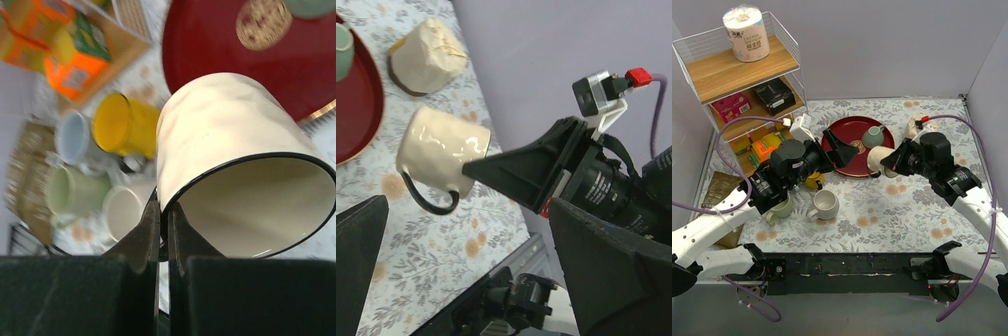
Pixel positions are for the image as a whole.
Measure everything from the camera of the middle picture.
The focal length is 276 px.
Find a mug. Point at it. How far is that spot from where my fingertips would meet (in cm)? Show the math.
Where the fingertips would meet: pixel (467, 204), depth ≈ 14.9 cm
Mug: pixel (440, 147), depth ≈ 28.1 cm
Ahead = object depth - fingertip depth = 28.1 - 14.9 = 13.2 cm
Right of the fingertips ≈ -2.8 cm
Down from the fingertips ≈ -4.1 cm
Straight-line distance = sqrt(ahead^2 + right^2 + down^2) = sqrt(13.2^2 + (-2.8)^2 + (-4.1)^2) = 14.1 cm
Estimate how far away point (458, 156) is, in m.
0.282
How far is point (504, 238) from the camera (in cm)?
67.5
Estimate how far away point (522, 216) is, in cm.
76.2
